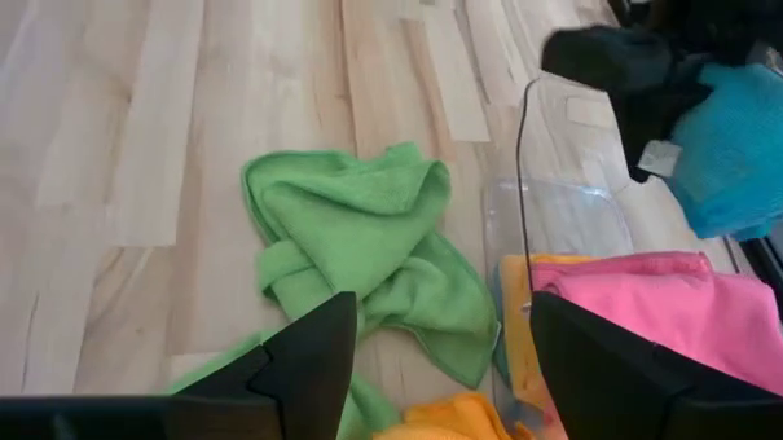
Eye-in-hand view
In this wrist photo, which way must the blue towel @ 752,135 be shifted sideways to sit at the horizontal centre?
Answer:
Left.
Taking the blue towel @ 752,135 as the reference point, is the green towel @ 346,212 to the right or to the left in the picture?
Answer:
Left.
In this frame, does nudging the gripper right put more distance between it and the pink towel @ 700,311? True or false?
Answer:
False.
